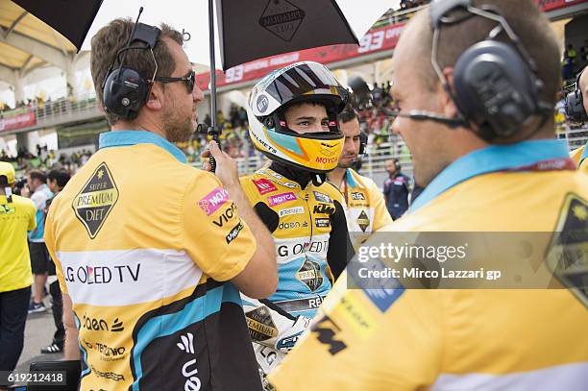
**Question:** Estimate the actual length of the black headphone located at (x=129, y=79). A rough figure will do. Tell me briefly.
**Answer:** It comes to about 0.2 m.

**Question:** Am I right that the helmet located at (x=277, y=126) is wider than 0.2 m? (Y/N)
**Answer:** Y

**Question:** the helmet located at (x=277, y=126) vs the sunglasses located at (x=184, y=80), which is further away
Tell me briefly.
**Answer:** The helmet, it's more distant.

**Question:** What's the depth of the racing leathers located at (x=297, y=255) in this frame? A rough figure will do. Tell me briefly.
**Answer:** 1.9 m, roughly.

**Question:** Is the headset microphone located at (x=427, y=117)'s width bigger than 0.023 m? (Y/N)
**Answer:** N

